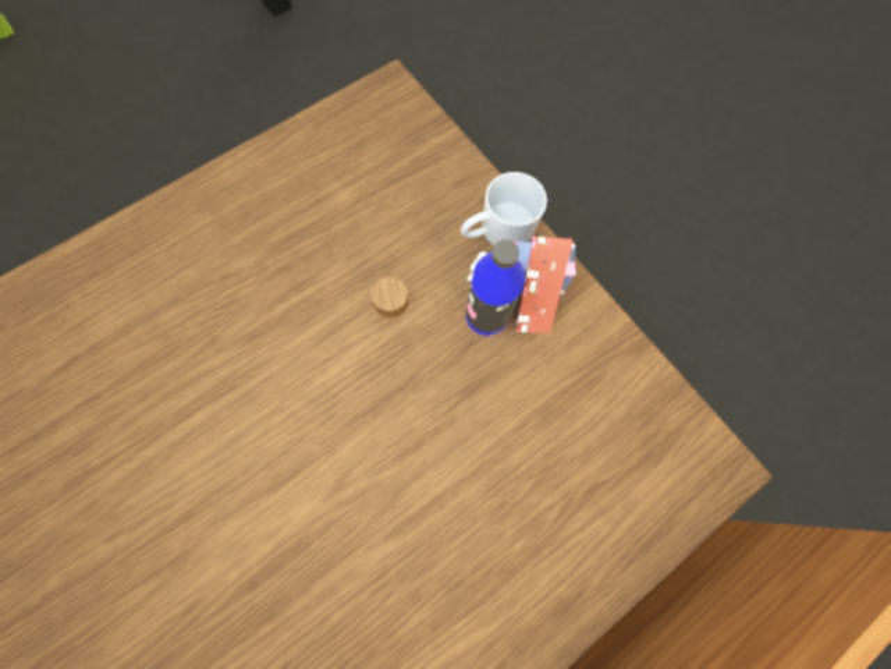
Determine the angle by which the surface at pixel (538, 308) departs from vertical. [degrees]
29
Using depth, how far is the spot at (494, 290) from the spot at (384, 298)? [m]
0.192
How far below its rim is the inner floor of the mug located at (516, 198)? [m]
0.073
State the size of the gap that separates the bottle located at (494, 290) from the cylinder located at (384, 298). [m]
0.087
